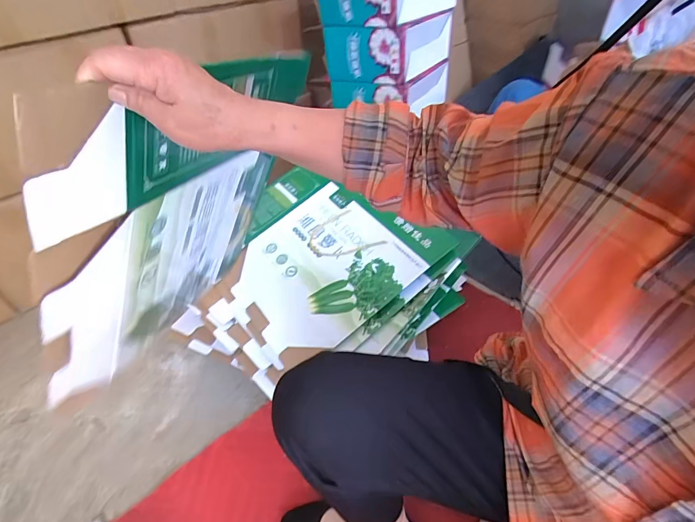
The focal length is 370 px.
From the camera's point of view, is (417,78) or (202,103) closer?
(202,103)

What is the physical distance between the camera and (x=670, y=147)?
19.4 cm

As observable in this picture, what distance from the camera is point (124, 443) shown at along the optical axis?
0.79m

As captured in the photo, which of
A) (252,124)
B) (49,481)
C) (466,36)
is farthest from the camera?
(466,36)

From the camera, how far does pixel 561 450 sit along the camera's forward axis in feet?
0.93

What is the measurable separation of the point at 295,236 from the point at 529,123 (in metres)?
0.69

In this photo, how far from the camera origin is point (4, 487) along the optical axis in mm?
737

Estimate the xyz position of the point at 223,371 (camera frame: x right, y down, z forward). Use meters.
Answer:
(-0.304, 0.271, 0.902)

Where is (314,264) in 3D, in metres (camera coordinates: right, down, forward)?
(-0.075, 0.009, 0.841)

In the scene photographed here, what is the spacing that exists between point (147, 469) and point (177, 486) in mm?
97

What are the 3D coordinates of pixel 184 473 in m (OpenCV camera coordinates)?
(-0.321, 0.416, 0.720)

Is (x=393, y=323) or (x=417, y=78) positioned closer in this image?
(x=393, y=323)

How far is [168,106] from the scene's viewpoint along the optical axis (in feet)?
0.92

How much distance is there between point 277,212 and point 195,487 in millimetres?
617

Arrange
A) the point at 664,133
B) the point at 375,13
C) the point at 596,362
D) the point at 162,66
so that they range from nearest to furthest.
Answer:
1. the point at 664,133
2. the point at 596,362
3. the point at 162,66
4. the point at 375,13

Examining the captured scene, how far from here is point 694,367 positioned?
0.20m

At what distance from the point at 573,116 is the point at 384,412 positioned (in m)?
0.31

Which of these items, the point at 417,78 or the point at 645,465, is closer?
the point at 645,465

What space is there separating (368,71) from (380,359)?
0.96 m

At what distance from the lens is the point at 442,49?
1249 millimetres

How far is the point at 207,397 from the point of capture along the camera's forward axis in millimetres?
863

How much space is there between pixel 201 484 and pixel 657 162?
82.4 cm

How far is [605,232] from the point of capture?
0.710 ft
